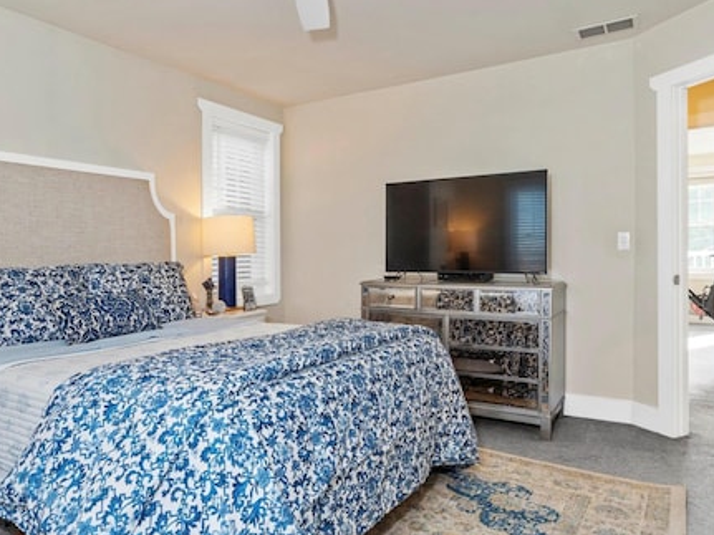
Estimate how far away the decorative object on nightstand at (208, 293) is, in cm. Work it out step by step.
Edge pixels: (207, 277), (211, 314)
Physical span ≈ 27.9 cm
Apparent span = sqrt((211 - 207)^2 + (314 - 277)^2) = 37 px
Focal length ≈ 540 px
Depth = focal length * physical span / apparent span = 540 * 27.9 / 37 = 407.2 cm
